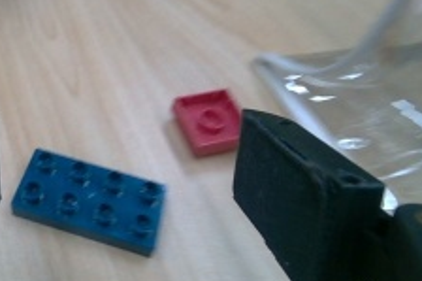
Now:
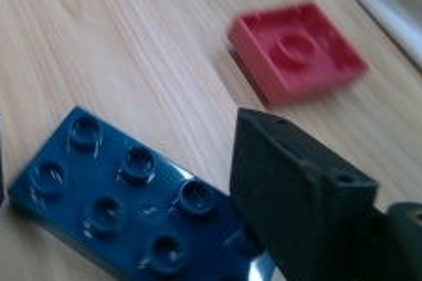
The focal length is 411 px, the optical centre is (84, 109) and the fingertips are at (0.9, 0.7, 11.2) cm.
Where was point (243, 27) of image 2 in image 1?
[179, 105]
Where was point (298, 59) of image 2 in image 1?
[211, 126]
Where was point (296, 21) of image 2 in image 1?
[215, 101]
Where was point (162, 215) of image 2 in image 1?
[99, 195]
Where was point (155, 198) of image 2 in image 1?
[94, 188]
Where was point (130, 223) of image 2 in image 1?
[83, 203]
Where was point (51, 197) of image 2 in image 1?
[35, 201]
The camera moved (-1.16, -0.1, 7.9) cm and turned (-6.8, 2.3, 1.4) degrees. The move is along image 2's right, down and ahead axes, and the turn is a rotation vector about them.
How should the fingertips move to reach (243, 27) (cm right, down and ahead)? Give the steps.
In image 1: (179, 105)
Lens distortion: small
With the camera's turn undone = (179, 105) rotated by (6.8, -2.3, -1.4) degrees = (162, 54)
Disparity in x = 162 - 243 = -81 px
Pixels from centre = 162 - 84 = 78 px
Depth = (focal length × move right - pixels from centre × move ahead) / disparity = (411 × (-1.16) - 78 × 7.9) / (-81) = (-476.76 - 616.2) / (-81) = -1092.96 / (-81) = 13.5 cm
Right of the camera = (x - centre x) × depth / focal length = (243 - 84) × 13.5 / 411 = 5.2 cm
Down from the camera = (y - centre y) × depth / focal length = (27 - 109) × 13.5 / 411 = -2.7 cm
Offset = (right, down, depth) - fingertips = (5.2, -2.7, 13.5) - (0.9, 0.7, 11.2) = (4.3, -3.4, 2.3) cm
Between the fingers? no
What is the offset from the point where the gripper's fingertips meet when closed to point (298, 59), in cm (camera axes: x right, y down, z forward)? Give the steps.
In image 1: (211, 126)
Lens distortion: small
With the camera's turn undone = (211, 126) rotated by (6.8, -2.3, -1.4) degrees = (193, 74)
Disparity in x = 193 - 298 = -105 px
Pixels from centre = 193 - 84 = 109 px
Depth = (focal length × move right - pixels from centre × move ahead) / disparity = (411 × (-1.16) - 109 × 7.9) / (-105) = (-476.76 - 861.1) / (-105) = -1337.86 / (-105) = 12.7 cm
Right of the camera = (x - centre x) × depth / focal length = (298 - 84) × 12.7 / 411 = 6.6 cm
Down from the camera = (y - centre y) × depth / focal length = (59 - 109) × 12.7 / 411 = -1.5 cm
Offset = (right, down, depth) - fingertips = (6.6, -1.5, 12.7) - (0.9, 0.7, 11.2) = (5.7, -2.2, 1.5) cm
Between the fingers? no
